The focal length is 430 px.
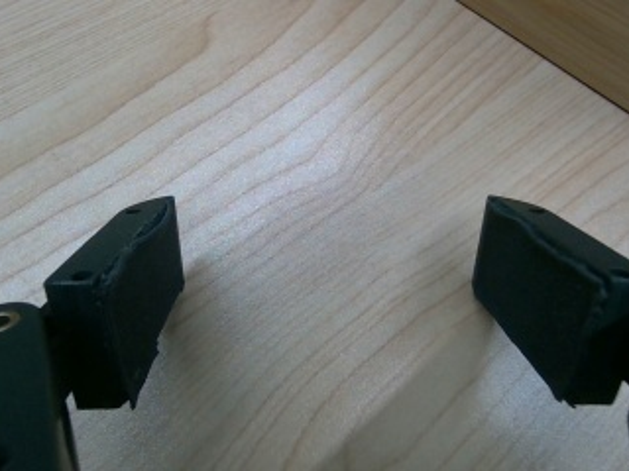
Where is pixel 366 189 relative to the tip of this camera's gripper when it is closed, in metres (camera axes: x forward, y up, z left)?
(0.003, 0.014, -0.008)

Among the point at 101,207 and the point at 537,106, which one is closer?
the point at 101,207

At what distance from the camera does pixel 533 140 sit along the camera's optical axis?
124mm

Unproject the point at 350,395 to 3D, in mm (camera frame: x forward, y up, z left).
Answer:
(92, -35, -8)

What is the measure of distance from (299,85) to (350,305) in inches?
2.74

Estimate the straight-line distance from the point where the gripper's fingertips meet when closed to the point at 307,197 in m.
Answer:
0.01

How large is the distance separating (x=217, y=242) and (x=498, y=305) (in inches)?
2.57

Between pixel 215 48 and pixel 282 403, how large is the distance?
10.9cm

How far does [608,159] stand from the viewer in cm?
12.2

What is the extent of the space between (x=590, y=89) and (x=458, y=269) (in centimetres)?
7.8

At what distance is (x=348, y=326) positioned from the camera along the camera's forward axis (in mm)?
99

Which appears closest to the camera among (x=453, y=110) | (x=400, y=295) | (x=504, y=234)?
(x=504, y=234)

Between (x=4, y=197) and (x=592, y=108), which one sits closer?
(x=4, y=197)

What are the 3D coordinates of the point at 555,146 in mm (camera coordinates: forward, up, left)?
(124, 26, -69)

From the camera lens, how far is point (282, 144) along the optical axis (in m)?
0.12

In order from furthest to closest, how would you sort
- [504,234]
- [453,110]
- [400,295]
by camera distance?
[453,110] > [400,295] > [504,234]

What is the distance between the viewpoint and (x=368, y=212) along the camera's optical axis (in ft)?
0.37

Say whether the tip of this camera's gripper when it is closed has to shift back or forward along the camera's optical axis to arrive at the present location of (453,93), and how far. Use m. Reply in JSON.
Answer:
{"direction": "forward", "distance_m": 0.019}

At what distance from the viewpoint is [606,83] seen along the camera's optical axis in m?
0.13

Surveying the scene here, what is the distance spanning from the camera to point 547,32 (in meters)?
0.13

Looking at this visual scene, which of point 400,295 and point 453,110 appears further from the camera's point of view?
point 453,110

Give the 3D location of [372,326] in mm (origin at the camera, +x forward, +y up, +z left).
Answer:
(99, -21, -13)

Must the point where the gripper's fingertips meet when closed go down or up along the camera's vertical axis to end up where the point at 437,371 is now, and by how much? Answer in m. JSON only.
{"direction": "down", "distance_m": 0.028}

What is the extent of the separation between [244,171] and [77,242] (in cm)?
4.6

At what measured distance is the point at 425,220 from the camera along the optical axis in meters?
0.11

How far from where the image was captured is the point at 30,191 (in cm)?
11.1
